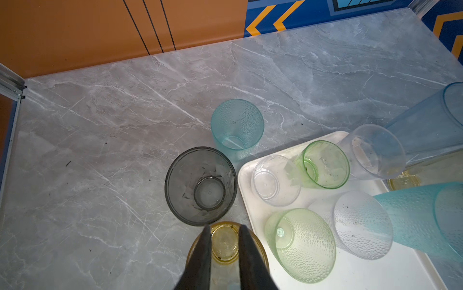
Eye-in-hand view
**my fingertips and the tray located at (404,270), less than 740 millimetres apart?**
yes

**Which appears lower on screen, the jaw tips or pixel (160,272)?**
pixel (160,272)

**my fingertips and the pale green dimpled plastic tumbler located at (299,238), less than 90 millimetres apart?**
no

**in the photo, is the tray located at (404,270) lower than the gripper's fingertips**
yes

